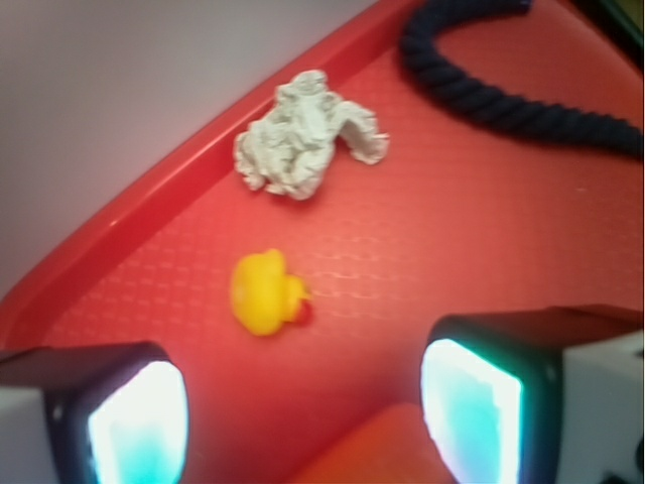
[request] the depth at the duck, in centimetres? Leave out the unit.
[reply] 12.2
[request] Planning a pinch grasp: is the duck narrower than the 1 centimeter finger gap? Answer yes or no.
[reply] no
